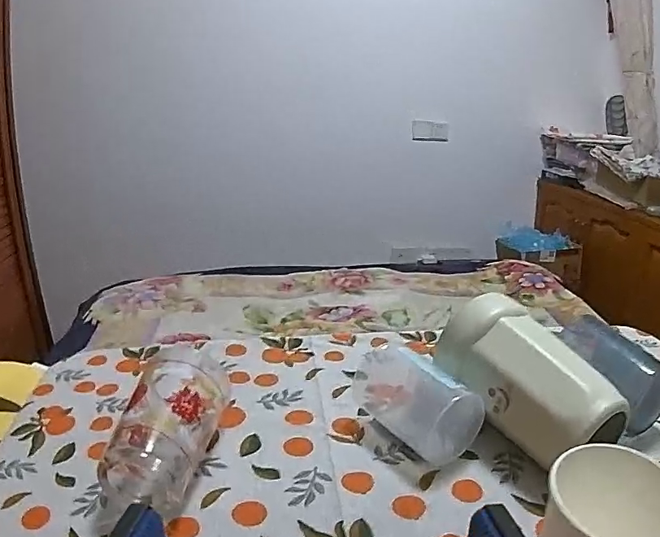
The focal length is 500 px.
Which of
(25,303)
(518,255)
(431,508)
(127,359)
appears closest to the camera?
(431,508)

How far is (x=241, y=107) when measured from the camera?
2068mm

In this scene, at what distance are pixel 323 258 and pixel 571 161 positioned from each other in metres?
1.264

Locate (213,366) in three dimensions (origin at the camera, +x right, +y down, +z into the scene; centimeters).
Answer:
(-7.8, 6.4, 32.4)

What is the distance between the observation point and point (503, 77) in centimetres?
219.7

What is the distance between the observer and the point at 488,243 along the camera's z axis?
2.458m

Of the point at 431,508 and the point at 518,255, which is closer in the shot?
the point at 431,508

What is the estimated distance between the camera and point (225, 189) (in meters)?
2.164

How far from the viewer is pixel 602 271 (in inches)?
73.80

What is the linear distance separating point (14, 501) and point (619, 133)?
2.701m

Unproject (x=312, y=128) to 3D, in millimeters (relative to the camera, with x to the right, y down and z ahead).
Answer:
(-73, -624, 2148)

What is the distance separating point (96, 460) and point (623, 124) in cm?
262.3

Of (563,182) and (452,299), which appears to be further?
(563,182)

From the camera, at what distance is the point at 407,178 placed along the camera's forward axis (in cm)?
229.1

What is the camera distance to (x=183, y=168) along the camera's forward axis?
2100 mm

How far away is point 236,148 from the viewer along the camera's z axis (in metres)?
2.117

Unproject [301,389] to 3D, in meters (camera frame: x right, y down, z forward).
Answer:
(-0.023, 0.098, 0.397)

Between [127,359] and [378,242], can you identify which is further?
[378,242]

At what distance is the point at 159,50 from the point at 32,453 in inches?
79.39

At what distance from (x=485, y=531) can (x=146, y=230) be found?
224.4cm

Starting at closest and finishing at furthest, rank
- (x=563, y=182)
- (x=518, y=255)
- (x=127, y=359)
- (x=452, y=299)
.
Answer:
(x=127, y=359) < (x=452, y=299) < (x=518, y=255) < (x=563, y=182)

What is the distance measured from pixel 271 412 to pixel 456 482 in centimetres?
14.8

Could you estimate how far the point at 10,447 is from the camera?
0.996ft
